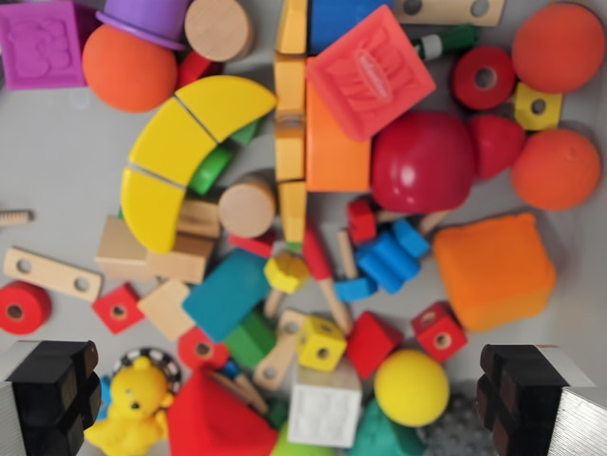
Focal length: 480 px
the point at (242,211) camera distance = 363 mm.
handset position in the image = Not in the image.
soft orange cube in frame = Yes.
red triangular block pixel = (212,418)
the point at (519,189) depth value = 368 mm.
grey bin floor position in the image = (57,161)
